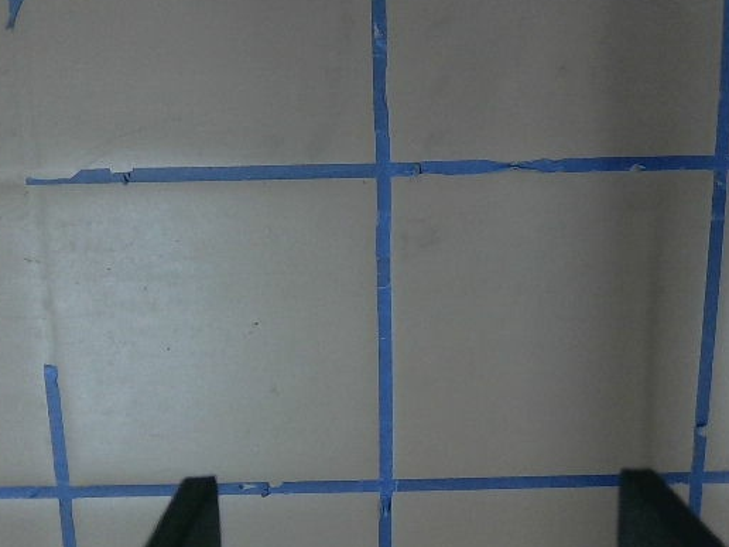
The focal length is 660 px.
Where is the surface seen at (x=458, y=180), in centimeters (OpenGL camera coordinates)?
(6.6, 6.6, -46.2)

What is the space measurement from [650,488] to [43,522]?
0.510 metres

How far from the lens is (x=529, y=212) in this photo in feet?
1.533

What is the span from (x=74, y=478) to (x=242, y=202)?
0.250 m

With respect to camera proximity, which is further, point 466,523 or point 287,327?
point 466,523

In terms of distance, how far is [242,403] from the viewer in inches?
19.50

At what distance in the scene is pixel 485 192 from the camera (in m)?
0.464

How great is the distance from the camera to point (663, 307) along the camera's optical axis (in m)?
0.482

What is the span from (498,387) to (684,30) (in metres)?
0.283

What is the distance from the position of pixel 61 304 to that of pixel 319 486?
235mm

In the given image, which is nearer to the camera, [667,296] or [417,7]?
[417,7]

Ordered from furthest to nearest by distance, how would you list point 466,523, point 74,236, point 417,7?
point 466,523
point 74,236
point 417,7

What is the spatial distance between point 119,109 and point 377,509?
13.82 inches

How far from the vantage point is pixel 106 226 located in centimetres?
46.8

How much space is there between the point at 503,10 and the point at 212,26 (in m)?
0.198

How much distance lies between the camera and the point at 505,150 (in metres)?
0.458

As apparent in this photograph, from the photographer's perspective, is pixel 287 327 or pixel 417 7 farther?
pixel 287 327

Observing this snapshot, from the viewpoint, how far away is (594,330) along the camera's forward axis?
48.5 centimetres

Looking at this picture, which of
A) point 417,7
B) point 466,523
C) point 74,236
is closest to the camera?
point 417,7

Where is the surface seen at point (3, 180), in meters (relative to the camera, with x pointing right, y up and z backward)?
(-0.254, 0.066, -0.461)

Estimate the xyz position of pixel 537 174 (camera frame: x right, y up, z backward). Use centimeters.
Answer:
(12.2, 7.0, -46.2)

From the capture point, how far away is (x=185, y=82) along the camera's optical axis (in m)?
0.448

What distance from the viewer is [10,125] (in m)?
0.453
